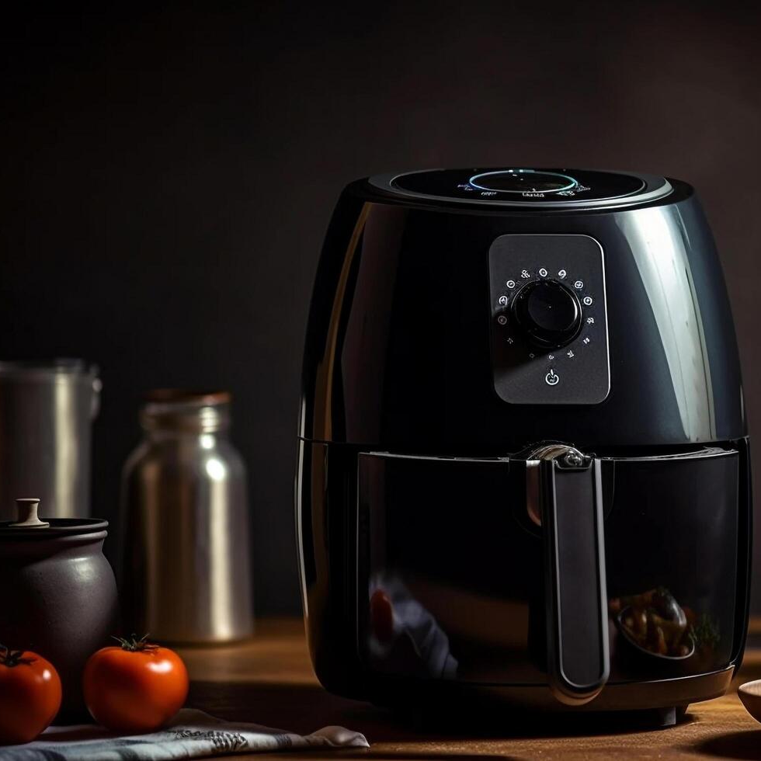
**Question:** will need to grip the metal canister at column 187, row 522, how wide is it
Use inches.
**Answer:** I'd estimate 3.5 inches.

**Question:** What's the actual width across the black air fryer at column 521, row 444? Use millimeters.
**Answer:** Probably around 258 millimeters.

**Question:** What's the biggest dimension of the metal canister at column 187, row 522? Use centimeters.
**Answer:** It measures roughly 18.3 centimeters.

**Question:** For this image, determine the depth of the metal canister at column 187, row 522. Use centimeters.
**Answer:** It's about 167.1 centimeters away.

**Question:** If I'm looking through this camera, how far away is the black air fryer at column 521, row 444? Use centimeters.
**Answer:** About 131.9 centimeters from the camera.

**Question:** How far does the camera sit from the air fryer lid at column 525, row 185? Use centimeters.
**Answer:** Roughly 138.6 centimeters from the viewpoint.

